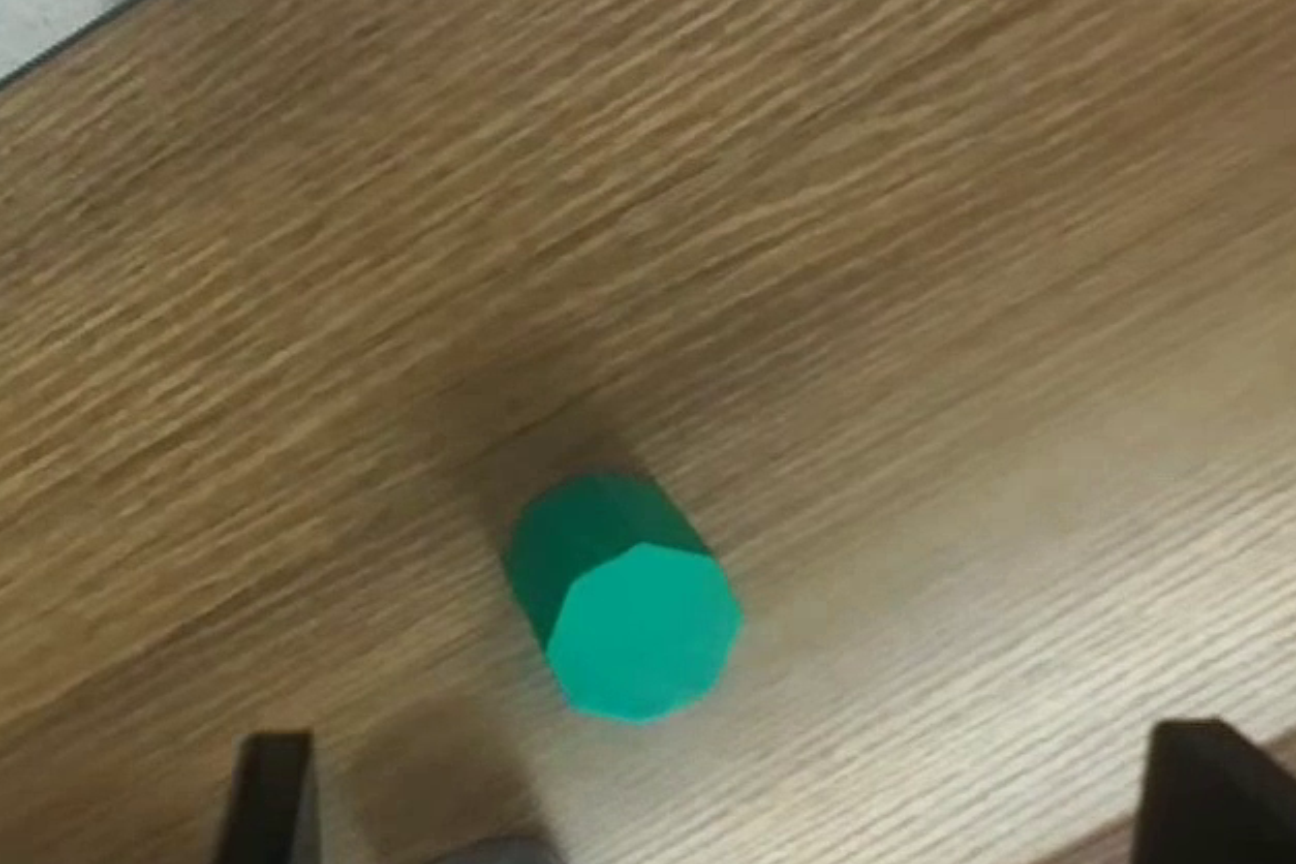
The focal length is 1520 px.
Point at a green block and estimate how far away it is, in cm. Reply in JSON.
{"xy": [614, 573], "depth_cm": 28.3}
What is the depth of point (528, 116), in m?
0.28
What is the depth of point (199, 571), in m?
0.31
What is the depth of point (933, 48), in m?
0.29
